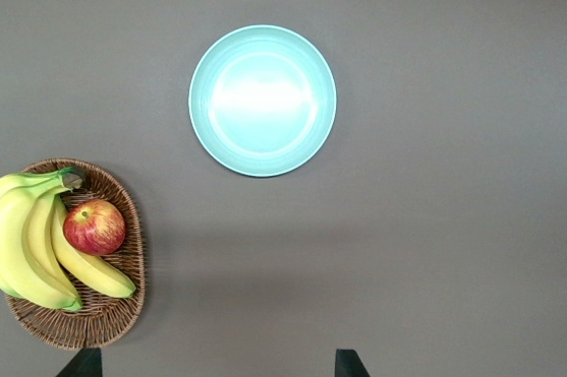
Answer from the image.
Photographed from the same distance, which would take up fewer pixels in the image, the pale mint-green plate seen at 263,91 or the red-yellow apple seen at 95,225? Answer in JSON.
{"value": "the red-yellow apple"}
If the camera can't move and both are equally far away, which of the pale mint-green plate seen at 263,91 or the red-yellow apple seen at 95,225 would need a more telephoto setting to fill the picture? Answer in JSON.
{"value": "the red-yellow apple"}
